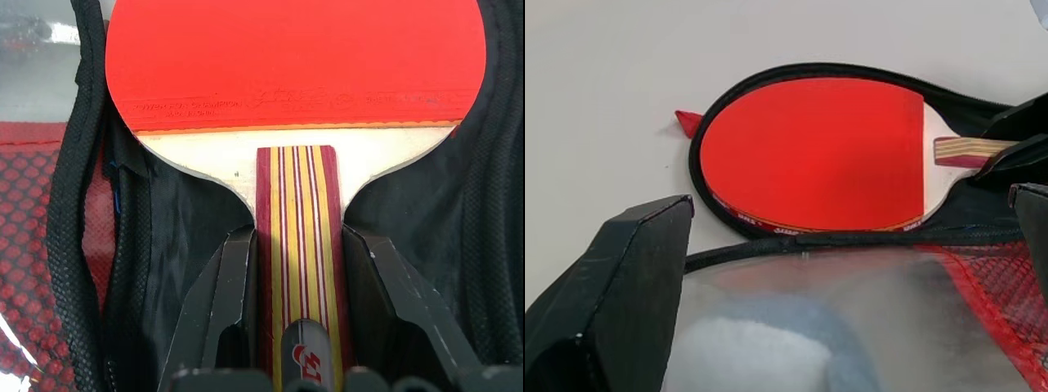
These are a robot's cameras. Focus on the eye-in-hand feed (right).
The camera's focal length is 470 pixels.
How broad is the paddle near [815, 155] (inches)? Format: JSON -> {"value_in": 7.2}
